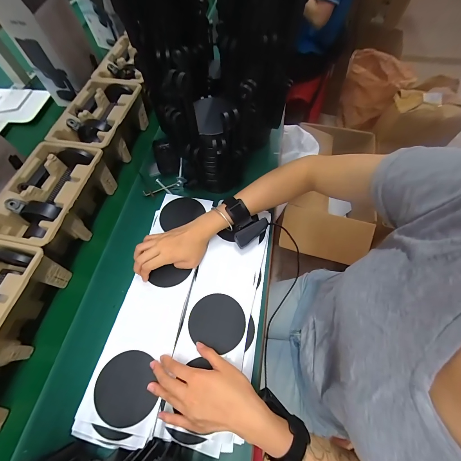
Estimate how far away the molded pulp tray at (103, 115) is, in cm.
57.9
